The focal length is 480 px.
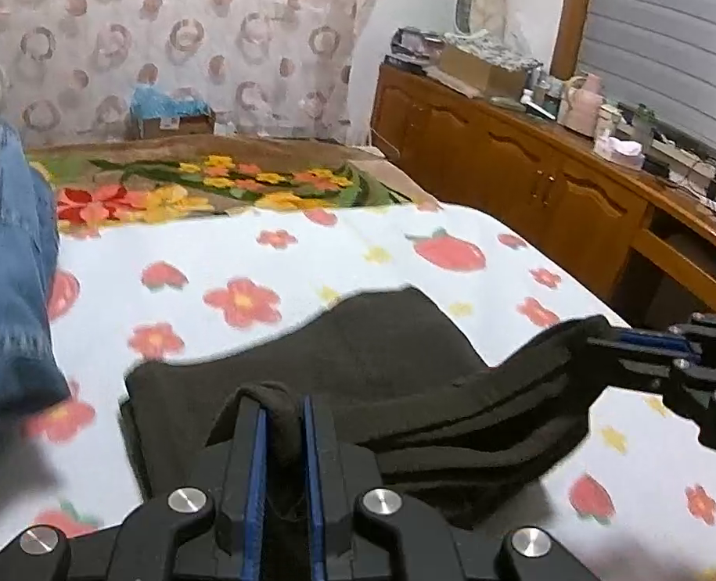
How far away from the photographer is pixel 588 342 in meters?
0.195

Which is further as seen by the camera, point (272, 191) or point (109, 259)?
point (272, 191)

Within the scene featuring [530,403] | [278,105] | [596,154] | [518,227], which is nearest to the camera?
[530,403]

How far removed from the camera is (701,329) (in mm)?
184

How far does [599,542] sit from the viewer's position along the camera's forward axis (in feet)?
0.715

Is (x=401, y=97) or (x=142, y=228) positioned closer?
(x=142, y=228)

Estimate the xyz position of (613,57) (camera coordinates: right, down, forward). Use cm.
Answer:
(106.5, -92.2, 159.6)

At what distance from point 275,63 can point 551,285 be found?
1764mm

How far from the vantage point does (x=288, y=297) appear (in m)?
0.342

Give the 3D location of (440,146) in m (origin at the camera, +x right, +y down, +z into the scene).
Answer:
(0.341, -0.570, 1.859)

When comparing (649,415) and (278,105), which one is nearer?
(649,415)

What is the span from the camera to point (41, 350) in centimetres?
16.3

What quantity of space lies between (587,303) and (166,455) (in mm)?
402

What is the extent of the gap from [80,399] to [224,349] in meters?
0.093

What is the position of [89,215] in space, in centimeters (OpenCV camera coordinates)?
(-53.7, -15.5, 86.1)

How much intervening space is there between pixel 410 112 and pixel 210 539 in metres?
2.077

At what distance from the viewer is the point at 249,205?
3.532 ft

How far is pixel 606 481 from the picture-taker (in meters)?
0.256

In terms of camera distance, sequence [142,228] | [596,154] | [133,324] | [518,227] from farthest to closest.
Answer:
[518,227], [596,154], [142,228], [133,324]

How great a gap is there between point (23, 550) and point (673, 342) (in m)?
0.235

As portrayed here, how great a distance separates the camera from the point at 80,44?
1424 millimetres

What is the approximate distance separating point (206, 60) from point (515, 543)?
1.999 meters

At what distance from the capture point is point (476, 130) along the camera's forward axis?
1688 millimetres
